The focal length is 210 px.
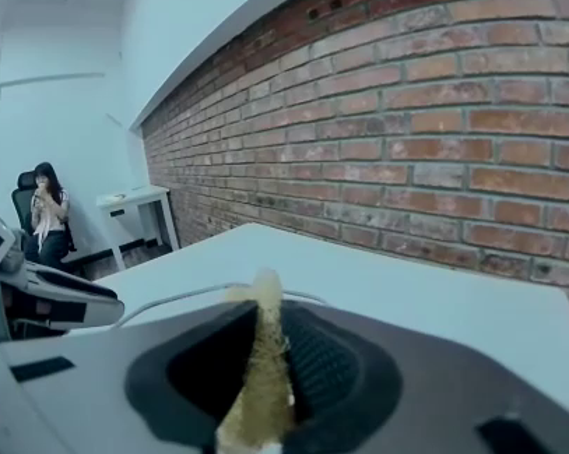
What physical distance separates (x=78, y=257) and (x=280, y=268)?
8.540 feet

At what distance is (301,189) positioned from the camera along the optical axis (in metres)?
0.664

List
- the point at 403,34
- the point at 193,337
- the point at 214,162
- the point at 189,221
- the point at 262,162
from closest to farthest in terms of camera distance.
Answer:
the point at 193,337
the point at 403,34
the point at 262,162
the point at 214,162
the point at 189,221

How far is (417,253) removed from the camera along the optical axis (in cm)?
48.3

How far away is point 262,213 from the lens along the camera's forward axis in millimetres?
836

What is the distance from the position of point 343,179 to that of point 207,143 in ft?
2.494

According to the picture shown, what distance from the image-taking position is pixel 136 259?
1994 mm

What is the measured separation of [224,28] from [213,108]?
39.2 cm

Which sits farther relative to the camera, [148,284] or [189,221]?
[189,221]

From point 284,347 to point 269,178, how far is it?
0.686 m

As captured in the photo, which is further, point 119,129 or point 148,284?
point 119,129

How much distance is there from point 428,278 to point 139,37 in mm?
2126

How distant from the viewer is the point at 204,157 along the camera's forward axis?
103.1 cm

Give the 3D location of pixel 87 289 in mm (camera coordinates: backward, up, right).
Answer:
(-179, -78, -214)

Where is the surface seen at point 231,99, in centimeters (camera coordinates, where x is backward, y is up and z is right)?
(-75.5, 52.1, -21.7)

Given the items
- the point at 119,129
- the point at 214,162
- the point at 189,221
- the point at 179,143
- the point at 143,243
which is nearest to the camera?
the point at 214,162

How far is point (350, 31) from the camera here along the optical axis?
0.383m

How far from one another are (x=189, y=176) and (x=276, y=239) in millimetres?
956

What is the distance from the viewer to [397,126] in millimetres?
415

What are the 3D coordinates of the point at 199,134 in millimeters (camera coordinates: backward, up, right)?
(-1011, 489, -460)

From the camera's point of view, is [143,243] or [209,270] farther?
[143,243]

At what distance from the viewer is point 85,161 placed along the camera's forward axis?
1.600 metres

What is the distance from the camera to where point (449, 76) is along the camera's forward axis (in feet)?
0.991
